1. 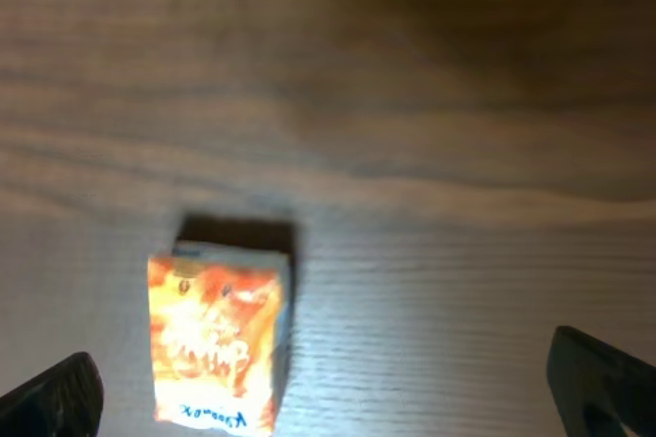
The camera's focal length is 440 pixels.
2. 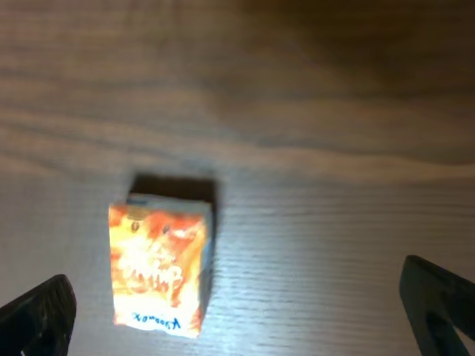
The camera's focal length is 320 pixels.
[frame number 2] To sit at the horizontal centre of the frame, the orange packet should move right.
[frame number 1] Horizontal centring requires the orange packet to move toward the right.
